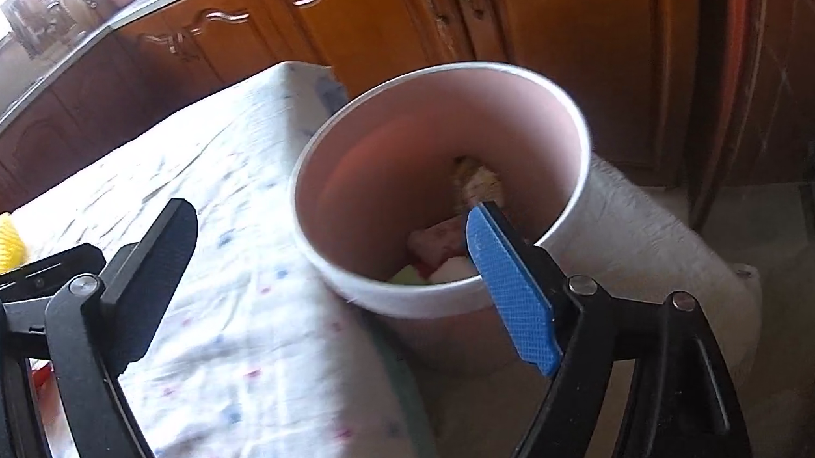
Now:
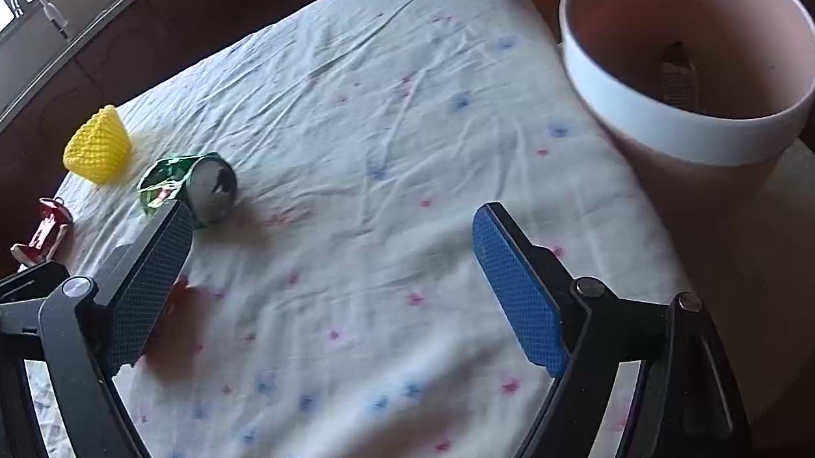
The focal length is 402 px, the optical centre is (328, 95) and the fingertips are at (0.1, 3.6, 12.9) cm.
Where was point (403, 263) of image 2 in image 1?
[164, 366]
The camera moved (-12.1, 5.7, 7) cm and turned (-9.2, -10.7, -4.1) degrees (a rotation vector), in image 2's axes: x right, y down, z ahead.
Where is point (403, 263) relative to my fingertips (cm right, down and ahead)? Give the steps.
In image 1: (164, 366)
Lens distortion: too large to triangulate
Depth ≈ 19.4 cm
Right of the camera ≈ 3.9 cm
Down from the camera ≈ 8.8 cm
From the fingertips = (right, down, depth) - fingertips = (3.9, 8.8, 19.4) - (0.1, 3.6, 12.9) = (3.8, 5.2, 6.5) cm
Between the fingers? no
